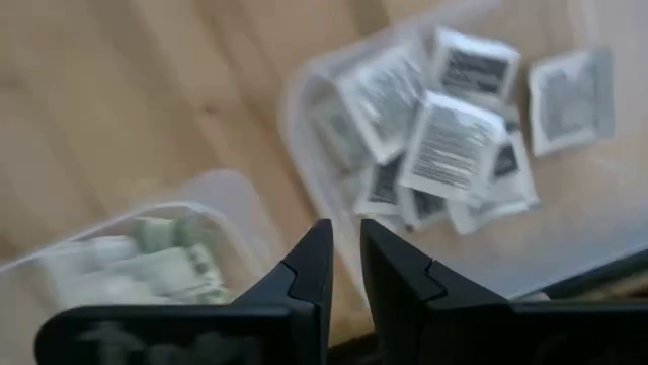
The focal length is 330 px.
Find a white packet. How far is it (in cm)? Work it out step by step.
Position in the image: (570, 79)
Endpoints: (570, 53), (574, 145)
Size in the image = sqrt((574 - 570)^2 + (145 - 53)^2) = 92 px
True size ≈ 5.9 cm
Depth = focal length * true size / size in the image = 330 * 5.9 / 92 = 21.2 cm
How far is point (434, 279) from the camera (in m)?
0.067
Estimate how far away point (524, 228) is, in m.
0.237
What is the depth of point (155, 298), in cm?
22.7
